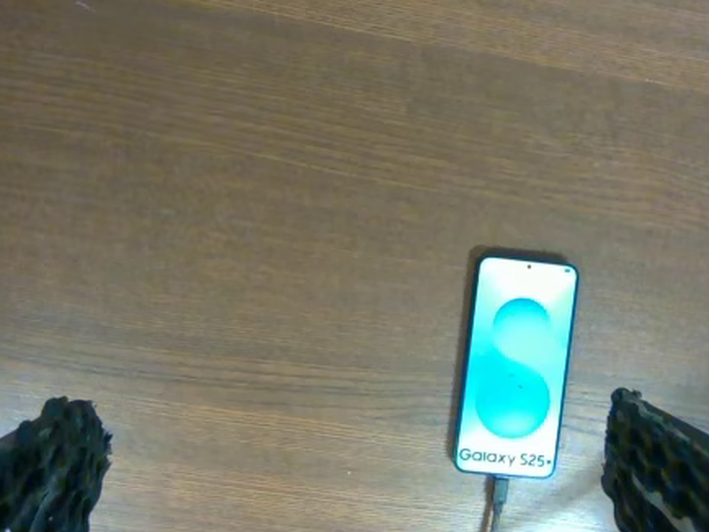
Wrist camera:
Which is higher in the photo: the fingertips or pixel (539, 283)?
Pixel (539, 283).
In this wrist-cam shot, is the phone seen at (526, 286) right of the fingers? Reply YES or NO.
YES
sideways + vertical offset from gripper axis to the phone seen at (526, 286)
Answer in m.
0.121 m right and 0.125 m down.
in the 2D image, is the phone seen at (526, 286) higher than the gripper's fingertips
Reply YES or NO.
YES.
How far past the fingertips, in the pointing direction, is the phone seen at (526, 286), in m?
0.258 m.
